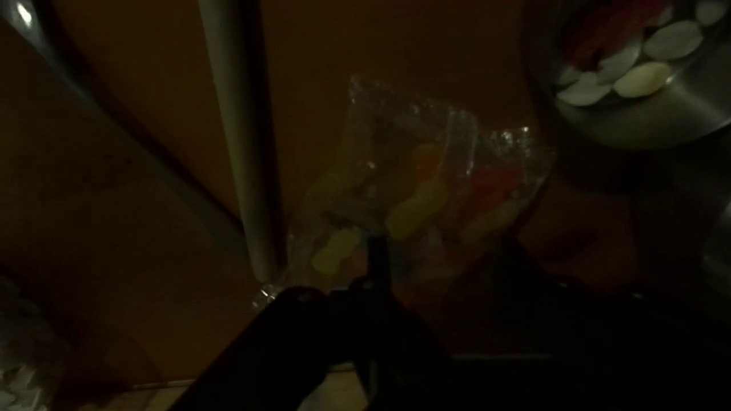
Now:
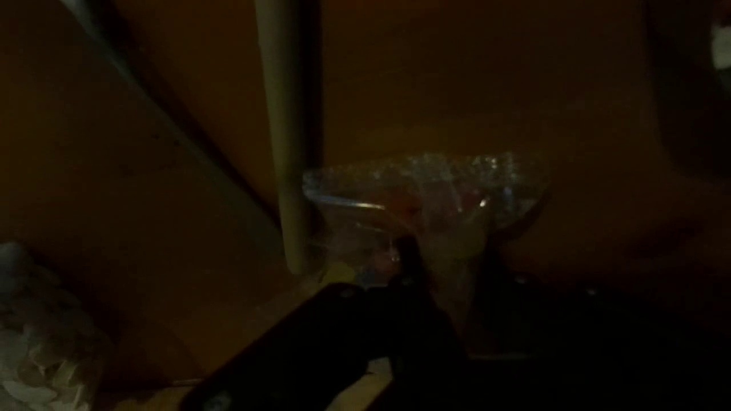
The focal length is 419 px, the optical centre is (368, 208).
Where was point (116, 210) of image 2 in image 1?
[76, 222]
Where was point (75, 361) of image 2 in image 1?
[34, 366]
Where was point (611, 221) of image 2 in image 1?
[521, 232]
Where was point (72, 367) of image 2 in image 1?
[30, 372]
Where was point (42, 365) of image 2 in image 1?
[1, 370]
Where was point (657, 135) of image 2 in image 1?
[550, 160]
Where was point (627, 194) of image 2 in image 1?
[532, 209]
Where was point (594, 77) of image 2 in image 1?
[493, 112]
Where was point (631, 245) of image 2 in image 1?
[540, 253]
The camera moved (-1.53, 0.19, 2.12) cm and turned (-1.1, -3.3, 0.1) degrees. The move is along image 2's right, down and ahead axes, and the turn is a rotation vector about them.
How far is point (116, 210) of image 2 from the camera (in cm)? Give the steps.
Same point in image 1: (76, 222)
Lens distortion: small
With the camera's turn undone = (76, 222) rotated by (1.1, 3.3, -0.1) degrees = (111, 214)
Shift in x = 111 - 116 = -5 px, too small to triangulate
Depth by eye ~ 18.2 cm
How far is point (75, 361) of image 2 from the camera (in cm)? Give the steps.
Same point in image 1: (34, 366)
Lens distortion: small
With the camera's turn undone = (34, 366) rotated by (1.1, 3.3, -0.1) degrees = (74, 351)
Shift in y = 351 - 361 = -10 px
Pixels from centre = 351 - 208 = 143 px
Depth = (focal length * move down - pixels from centre * move ahead) / shift = (419 * 0.19 - 143 * 2.12) / (-10) = (79.61 - 303.16) / (-10) = -223.55 / (-10) = 22.4 cm
